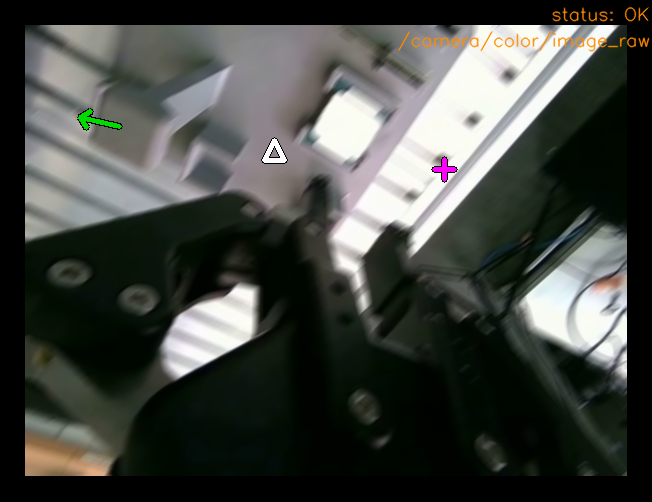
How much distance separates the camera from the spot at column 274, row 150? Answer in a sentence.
Measured from the camera, the spot at column 274, row 150 is 308 millimetres away.
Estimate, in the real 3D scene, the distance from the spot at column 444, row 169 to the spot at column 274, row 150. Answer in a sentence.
The estimated distance from the spot at column 274, row 150 to the spot at column 444, row 169 is 147 millimetres.
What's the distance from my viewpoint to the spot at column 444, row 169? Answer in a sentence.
The distance between the lens and the spot at column 444, row 169 is 323 millimetres.
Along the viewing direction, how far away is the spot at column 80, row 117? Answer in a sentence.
From the viewpoint of this photo, the spot at column 80, row 117 is 302 millimetres away.
